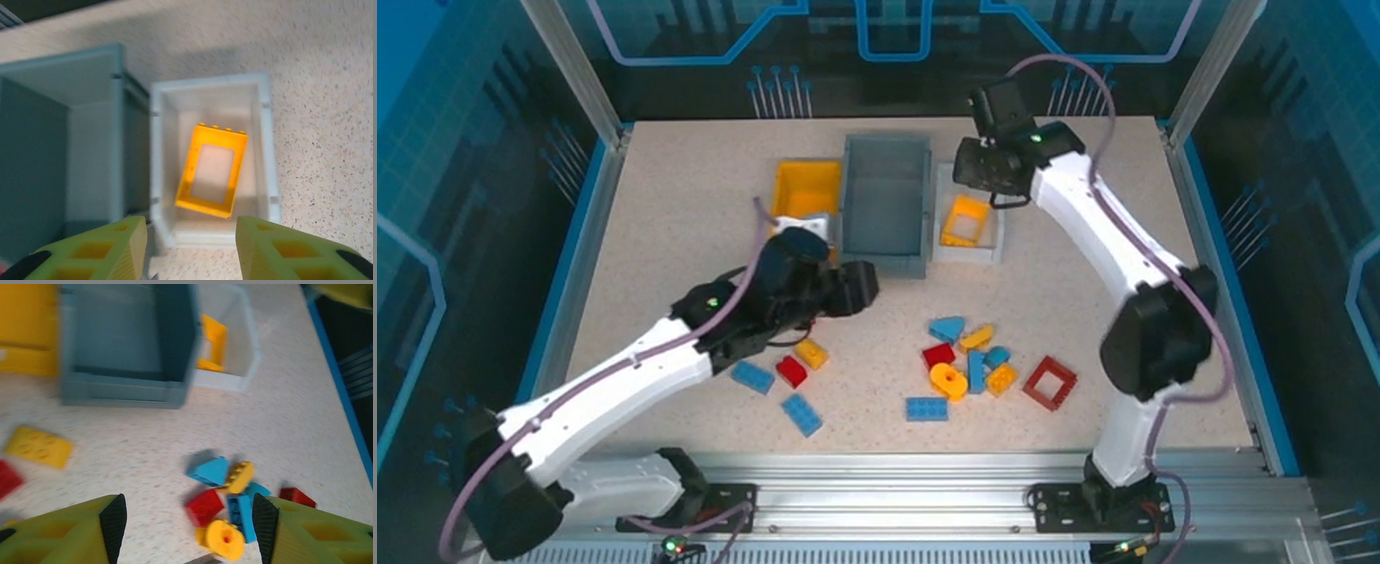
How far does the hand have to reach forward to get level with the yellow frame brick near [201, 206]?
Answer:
That'd be 0.133 metres.
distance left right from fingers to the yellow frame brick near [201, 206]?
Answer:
0.014 metres right to line up with the yellow frame brick near [201, 206].
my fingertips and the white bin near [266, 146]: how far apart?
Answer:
My estimate: 0.145 metres.
